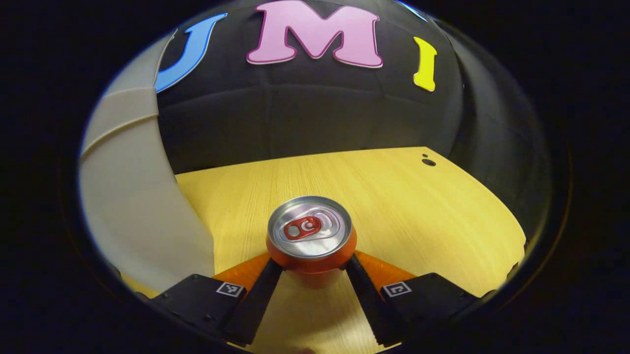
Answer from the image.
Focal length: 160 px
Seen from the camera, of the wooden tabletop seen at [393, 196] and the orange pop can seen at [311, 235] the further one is the wooden tabletop.
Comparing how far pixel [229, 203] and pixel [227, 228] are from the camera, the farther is pixel [229, 203].
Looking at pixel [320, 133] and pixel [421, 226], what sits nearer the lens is pixel [421, 226].
